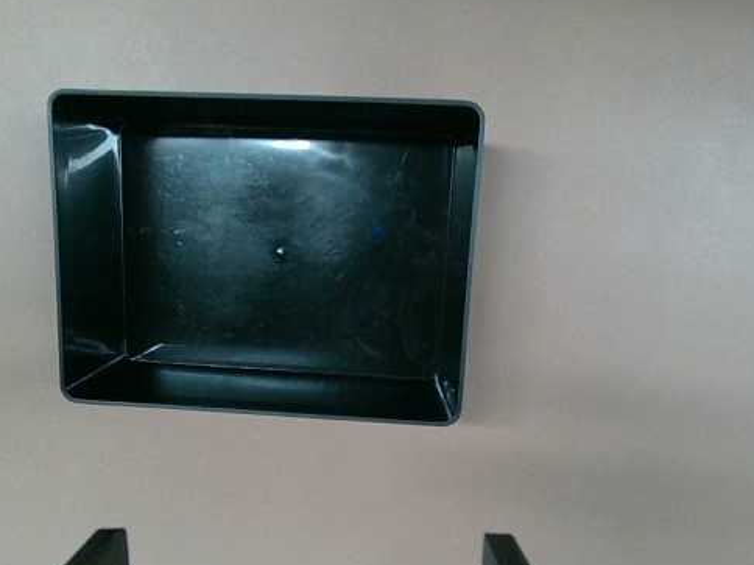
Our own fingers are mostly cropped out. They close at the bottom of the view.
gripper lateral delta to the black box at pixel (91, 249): 8.3 in left.
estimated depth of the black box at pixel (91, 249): 20.6 in.
